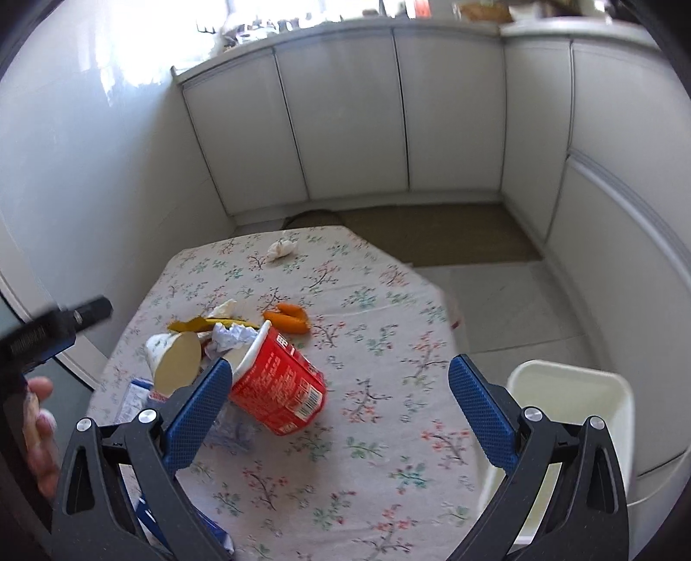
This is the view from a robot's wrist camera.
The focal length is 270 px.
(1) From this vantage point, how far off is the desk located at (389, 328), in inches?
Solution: 13.7 inches
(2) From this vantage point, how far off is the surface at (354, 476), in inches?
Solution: 8.6 inches
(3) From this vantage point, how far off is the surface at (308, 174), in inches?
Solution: 38.2 inches
